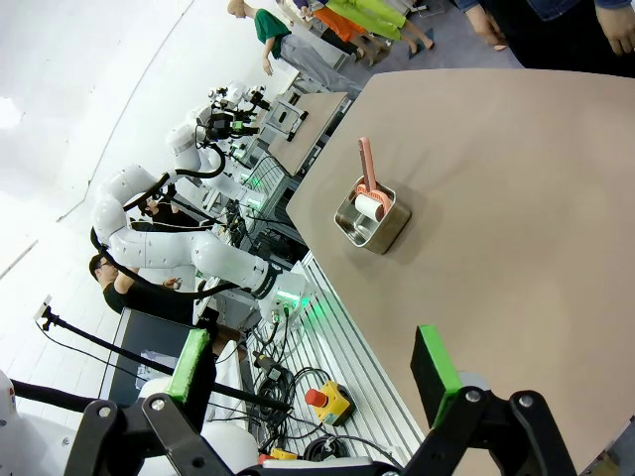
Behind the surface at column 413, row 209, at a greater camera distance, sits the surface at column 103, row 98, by 3009 mm.
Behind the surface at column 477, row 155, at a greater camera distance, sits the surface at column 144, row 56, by 2991 mm.
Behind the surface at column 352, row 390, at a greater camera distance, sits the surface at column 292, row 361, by 267 mm.
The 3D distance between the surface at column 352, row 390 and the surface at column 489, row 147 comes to 602 mm.
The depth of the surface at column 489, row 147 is 565 mm.
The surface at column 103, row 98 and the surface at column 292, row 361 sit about 4291 mm from each other.
